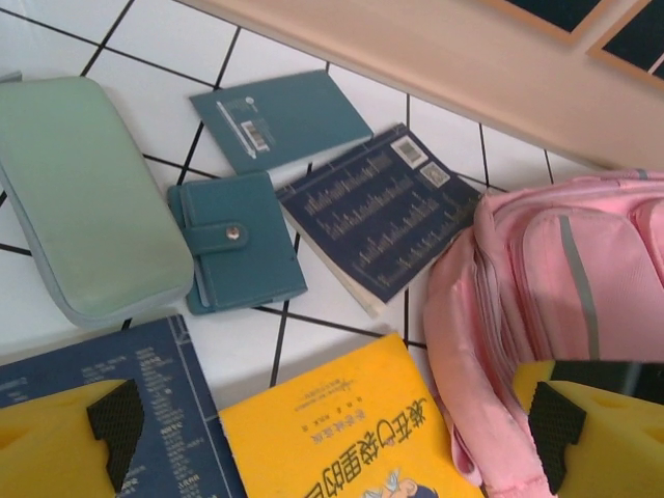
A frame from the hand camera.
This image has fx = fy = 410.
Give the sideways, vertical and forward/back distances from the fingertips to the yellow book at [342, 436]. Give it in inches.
right 0.2, down 5.8, forward 4.3
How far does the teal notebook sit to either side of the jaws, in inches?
left 1.9
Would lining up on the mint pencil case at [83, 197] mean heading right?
No
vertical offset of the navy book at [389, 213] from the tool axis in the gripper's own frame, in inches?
down 2.4
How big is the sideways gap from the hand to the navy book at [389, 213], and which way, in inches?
right 2.0
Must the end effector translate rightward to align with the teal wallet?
No
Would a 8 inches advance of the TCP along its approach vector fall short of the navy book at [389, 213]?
Yes
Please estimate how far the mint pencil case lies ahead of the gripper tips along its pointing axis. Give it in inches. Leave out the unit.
6.3
